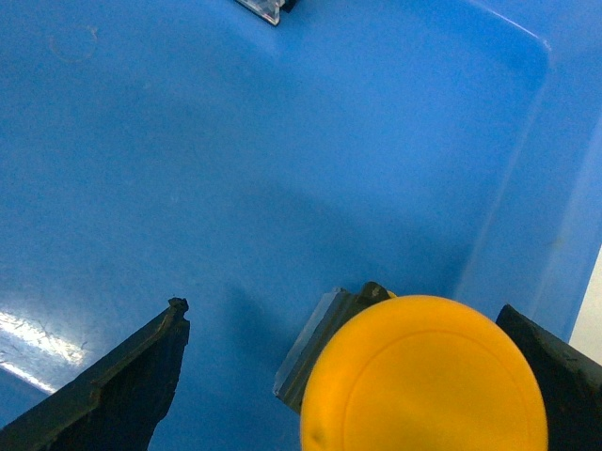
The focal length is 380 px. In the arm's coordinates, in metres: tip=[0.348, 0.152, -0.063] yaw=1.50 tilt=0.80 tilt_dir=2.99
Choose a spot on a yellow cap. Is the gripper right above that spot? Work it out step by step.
Yellow cap: pixel (423, 375)
Where the gripper would land: (342, 319)
Error right in the image ~ 0.008 m
Error up in the image ~ -0.011 m
Image right, in the arm's axes = (cos(yaw), sin(yaw)) = (cos(1.50), sin(1.50)) = (0.071, 0.997)
Image up, in the arm's axes = (-sin(yaw), cos(yaw)) = (-0.997, 0.071)
Move = error right * image right + error up * image up = 0.008 * (0.071, 0.997) + (-0.011) * (-0.997, 0.071) = (0.012, 0.007) m
Target = tip + move = (0.348, 0.152) + (0.012, 0.007) = (0.360, 0.159) m
Distance to move = sqrt(0.012**2 + 0.007**2) = 0.014 m
Lined up (within 0.02 m)? 0.014 < 0.02, so yes
